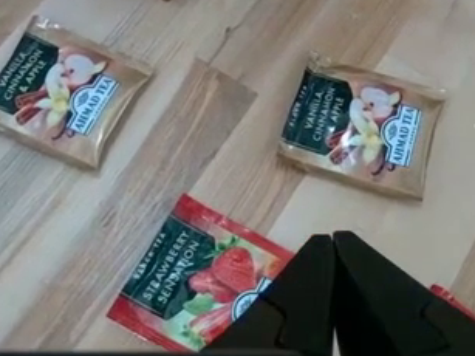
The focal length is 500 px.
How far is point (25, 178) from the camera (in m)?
0.245
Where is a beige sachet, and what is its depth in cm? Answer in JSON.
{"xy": [64, 89], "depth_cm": 25.4}
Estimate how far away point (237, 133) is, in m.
0.257
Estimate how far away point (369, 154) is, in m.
0.253
